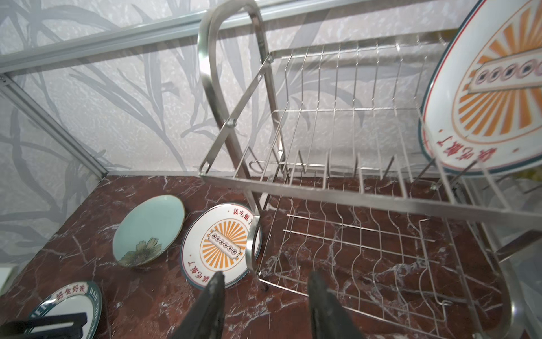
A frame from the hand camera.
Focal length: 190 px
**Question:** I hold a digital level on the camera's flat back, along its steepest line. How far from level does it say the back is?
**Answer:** 45 deg.

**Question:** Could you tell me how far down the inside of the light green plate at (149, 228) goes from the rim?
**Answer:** 1.4 cm.

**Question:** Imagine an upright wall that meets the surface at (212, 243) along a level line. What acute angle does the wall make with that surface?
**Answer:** 88 deg.

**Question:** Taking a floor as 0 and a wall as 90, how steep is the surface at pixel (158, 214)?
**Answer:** 10 deg.

